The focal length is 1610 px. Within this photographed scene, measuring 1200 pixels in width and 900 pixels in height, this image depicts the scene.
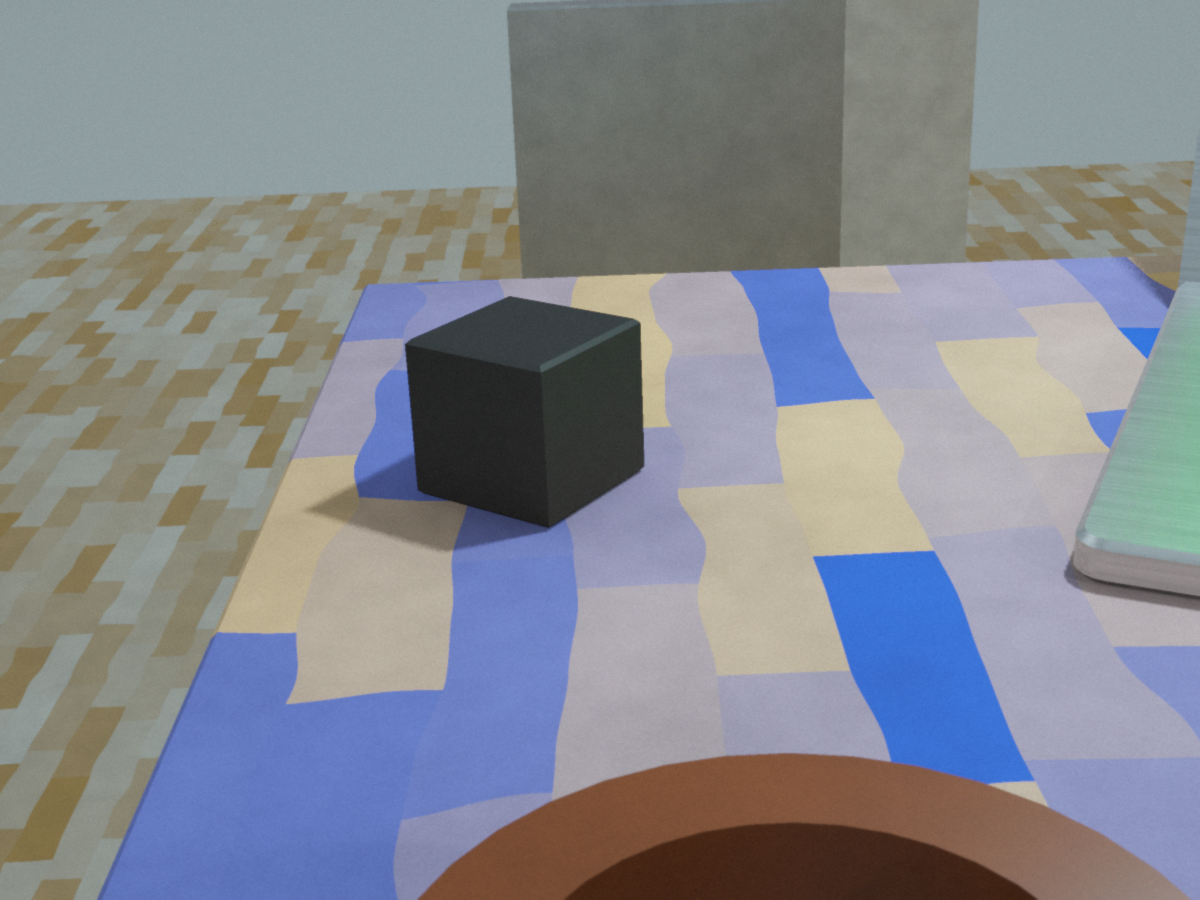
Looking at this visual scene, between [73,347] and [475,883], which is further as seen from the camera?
[73,347]

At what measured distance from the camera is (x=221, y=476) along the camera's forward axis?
111.15 inches

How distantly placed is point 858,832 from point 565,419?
0.701 ft

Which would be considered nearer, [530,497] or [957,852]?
[957,852]

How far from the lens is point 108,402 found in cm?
318.4

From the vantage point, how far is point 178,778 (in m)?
0.33

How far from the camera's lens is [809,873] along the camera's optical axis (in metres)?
0.23

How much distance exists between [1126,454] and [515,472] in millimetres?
165

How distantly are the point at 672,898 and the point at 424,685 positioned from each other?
0.14m

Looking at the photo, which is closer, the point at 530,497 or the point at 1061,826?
the point at 1061,826

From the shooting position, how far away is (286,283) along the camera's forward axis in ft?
12.78

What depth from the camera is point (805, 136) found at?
225.6 cm

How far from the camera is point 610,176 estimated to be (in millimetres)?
2277

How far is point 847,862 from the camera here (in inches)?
9.13

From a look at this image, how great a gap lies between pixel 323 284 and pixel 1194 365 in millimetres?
3504

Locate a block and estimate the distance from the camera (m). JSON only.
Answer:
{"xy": [526, 408], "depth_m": 0.422}

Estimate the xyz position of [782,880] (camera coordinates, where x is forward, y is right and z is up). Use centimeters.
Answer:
(23.5, 2.7, -6.3)

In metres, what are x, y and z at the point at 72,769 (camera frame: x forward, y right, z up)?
(1.996, -0.654, -0.396)
